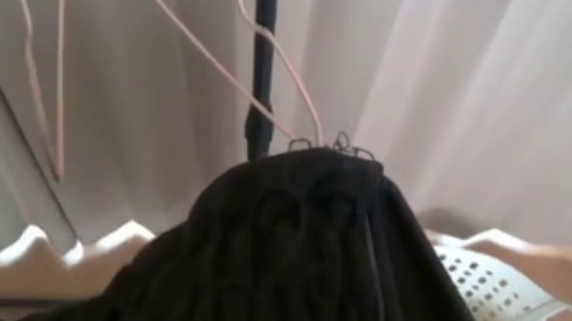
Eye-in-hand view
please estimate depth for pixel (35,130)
I'd estimate 1046 mm.

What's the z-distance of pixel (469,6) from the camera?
Depth: 861 mm.

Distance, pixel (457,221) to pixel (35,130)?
995 mm

